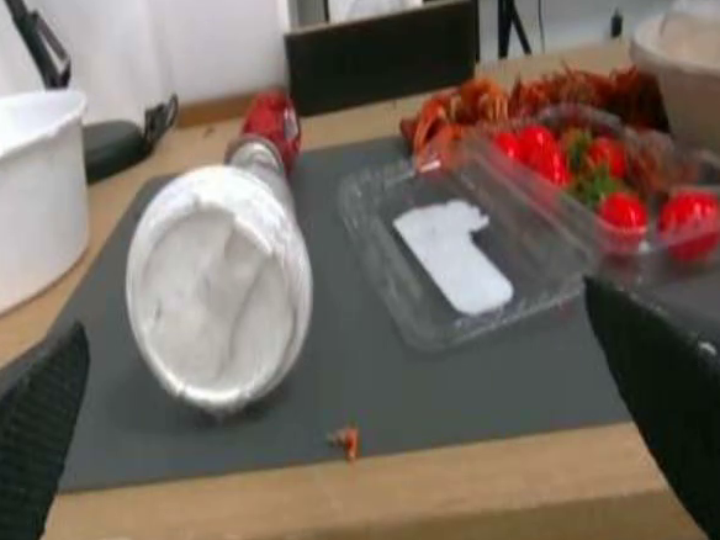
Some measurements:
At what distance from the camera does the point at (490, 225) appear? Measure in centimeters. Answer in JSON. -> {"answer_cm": 41.0}
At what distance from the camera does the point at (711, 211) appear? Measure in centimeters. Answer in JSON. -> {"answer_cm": 34.8}
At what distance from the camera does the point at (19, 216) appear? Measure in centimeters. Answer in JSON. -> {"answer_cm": 41.8}
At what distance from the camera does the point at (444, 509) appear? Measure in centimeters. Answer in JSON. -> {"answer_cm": 24.4}
